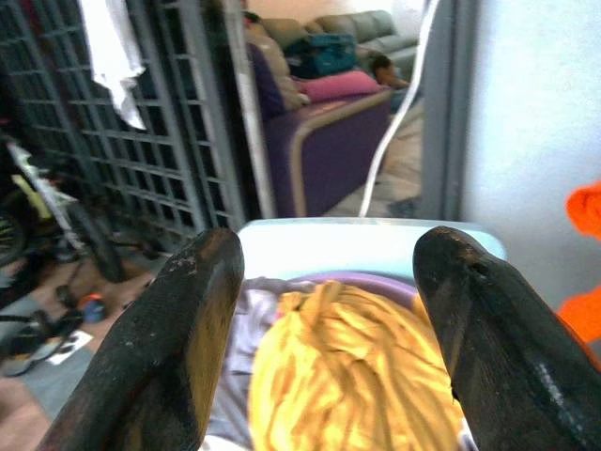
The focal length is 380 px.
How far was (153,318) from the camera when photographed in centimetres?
6.2

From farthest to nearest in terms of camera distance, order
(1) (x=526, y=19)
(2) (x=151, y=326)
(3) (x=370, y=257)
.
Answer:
(1) (x=526, y=19), (3) (x=370, y=257), (2) (x=151, y=326)

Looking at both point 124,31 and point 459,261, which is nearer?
point 459,261

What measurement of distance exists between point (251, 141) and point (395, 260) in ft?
2.922

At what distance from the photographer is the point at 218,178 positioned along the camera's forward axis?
128.8cm

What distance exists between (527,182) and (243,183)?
87.1cm

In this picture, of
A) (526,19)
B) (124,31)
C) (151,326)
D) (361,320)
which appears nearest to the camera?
(151,326)

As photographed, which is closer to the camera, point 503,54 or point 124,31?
point 503,54

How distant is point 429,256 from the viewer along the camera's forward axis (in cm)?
9.6

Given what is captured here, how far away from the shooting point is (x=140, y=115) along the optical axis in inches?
52.67

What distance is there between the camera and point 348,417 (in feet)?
0.963

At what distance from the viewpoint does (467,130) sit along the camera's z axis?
75.7 cm

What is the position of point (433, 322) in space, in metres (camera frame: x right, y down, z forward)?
(0.033, 0.025, 0.096)

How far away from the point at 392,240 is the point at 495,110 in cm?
41.6

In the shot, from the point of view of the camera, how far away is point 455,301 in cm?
8.1

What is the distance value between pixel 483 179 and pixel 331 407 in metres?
0.657

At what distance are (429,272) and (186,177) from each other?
4.244 ft

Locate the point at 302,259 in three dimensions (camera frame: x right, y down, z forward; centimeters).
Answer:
(0.0, 4.8, 53.4)

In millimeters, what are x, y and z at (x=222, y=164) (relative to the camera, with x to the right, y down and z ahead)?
(-255, -192, 1192)

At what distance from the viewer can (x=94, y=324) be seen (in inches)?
51.81

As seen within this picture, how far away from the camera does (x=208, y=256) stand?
3.14 inches

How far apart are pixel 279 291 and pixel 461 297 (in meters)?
0.368

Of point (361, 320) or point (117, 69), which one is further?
point (117, 69)
